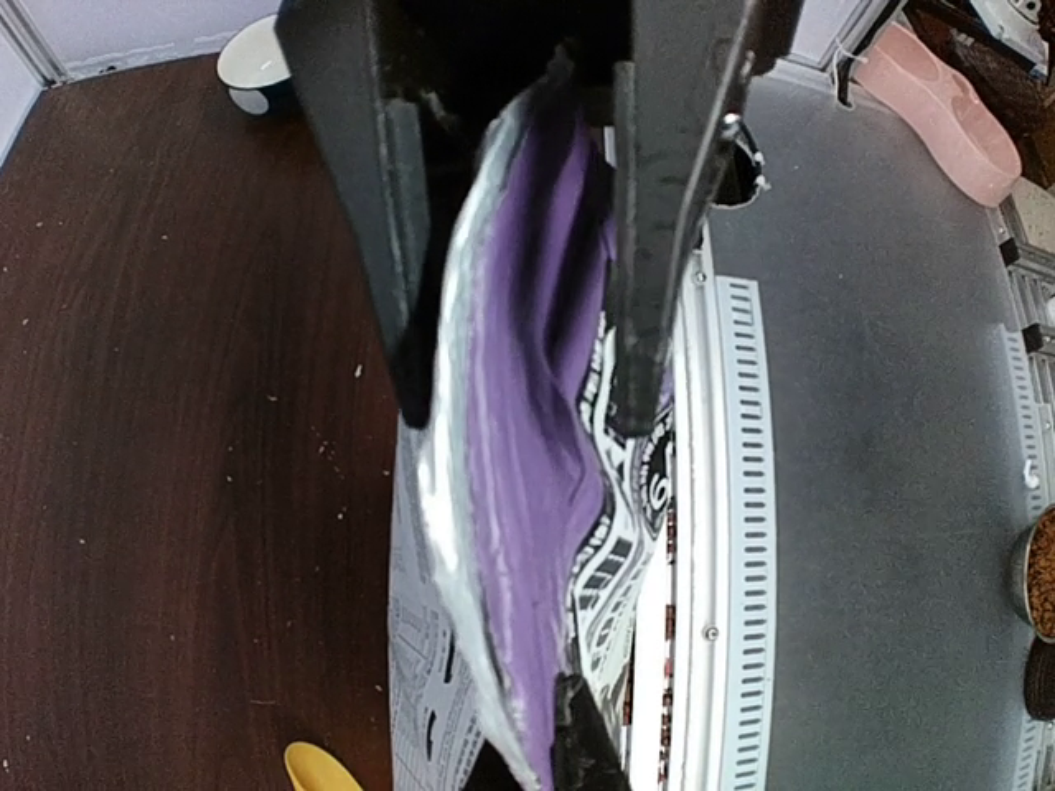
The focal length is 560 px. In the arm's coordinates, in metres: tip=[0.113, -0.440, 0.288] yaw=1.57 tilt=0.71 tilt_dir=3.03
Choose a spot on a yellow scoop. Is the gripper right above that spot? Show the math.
Yellow scoop: pixel (302, 767)
Going straight down, the gripper lands at: (507, 604)
Gap right in the image ≈ -0.131 m
Gap up in the image ≈ -0.113 m
Image right, in the arm's axes = (cos(yaw), sin(yaw)) = (cos(1.57), sin(1.57)) = (0.001, 1.000)
Image up, in the arm's axes = (-sin(yaw), cos(yaw)) = (-1.000, 0.001)
Move = gap right × image right + gap up × image up = -0.131 × (0.001, 1.000) + (-0.113) × (-1.000, 0.001) = (0.113, -0.131) m
Target = tip + move = (0.113, -0.440) + (0.113, -0.131) = (0.226, -0.571) m
Length of the move = √(0.113² + (-0.131)²) = 0.173 m
Lined up (within 0.02 m)? 0.173 ≥ 0.02, so no
